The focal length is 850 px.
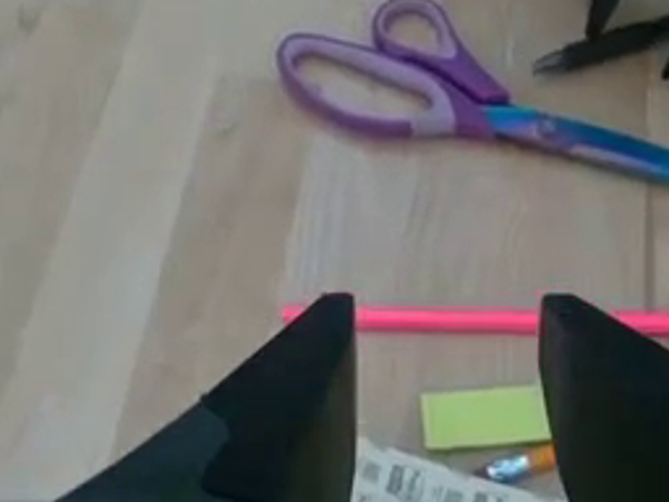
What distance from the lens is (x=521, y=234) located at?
33.3cm

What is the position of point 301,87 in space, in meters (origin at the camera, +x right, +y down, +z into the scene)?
(-0.014, -0.071, 0.363)

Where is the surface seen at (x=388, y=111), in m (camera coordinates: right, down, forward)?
(0.023, -0.061, 0.361)

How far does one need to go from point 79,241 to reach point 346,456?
276mm

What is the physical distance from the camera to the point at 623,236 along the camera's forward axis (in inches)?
12.93

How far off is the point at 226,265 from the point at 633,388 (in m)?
0.271

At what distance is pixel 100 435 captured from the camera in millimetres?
317

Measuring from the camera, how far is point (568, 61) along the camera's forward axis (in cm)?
35.8

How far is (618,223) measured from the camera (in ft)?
1.084

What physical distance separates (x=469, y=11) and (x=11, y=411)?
0.830 feet

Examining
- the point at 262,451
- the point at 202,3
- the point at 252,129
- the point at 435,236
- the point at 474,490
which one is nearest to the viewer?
the point at 262,451

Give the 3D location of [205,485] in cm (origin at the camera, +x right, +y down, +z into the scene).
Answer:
(-0.9, 1.7, 6.3)

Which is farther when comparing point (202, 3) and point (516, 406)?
point (202, 3)

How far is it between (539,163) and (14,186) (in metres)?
0.221

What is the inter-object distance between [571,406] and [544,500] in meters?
0.205

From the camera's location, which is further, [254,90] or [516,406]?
[254,90]

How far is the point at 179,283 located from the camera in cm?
33.8

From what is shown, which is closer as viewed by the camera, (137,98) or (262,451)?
(262,451)

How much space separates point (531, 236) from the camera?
33.2cm

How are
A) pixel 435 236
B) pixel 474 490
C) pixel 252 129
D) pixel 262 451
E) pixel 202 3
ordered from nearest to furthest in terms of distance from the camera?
1. pixel 262 451
2. pixel 474 490
3. pixel 435 236
4. pixel 252 129
5. pixel 202 3

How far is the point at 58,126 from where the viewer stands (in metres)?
0.373

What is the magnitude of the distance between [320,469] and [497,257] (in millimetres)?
260

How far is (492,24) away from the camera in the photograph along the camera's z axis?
0.375m
